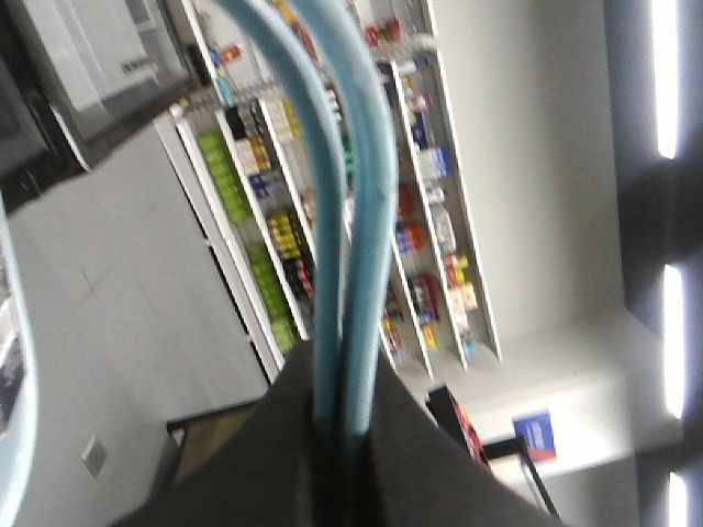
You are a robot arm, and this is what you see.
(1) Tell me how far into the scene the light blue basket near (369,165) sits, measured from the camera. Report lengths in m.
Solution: approx. 0.08 meters
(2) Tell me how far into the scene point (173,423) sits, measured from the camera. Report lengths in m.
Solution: approx. 2.62 meters
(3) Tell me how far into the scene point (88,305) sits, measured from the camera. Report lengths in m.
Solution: approx. 2.23 meters
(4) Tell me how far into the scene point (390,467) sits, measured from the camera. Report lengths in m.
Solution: approx. 0.08 meters
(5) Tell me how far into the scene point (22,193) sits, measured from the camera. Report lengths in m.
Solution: approx. 0.63 meters
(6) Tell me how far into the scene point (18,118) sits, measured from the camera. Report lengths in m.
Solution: approx. 0.66 meters
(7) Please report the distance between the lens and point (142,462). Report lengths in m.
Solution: approx. 2.29 meters
